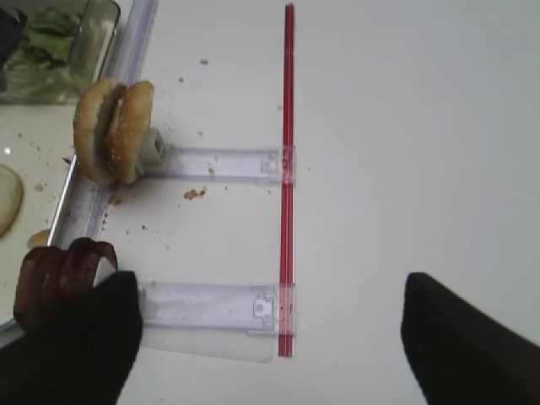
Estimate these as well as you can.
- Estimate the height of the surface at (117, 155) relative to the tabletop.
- roughly 6.4 cm
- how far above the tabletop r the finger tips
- roughly 20.2 cm
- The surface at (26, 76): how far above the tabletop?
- roughly 2.9 cm
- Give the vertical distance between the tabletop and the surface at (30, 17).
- roughly 3.0 cm
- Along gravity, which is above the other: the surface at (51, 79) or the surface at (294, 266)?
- the surface at (51, 79)
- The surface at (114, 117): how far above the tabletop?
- roughly 7.0 cm
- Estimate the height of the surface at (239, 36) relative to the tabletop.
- roughly 0.0 cm
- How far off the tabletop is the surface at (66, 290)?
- roughly 5.6 cm
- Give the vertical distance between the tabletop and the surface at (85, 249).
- roughly 5.3 cm
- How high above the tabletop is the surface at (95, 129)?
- roughly 7.7 cm
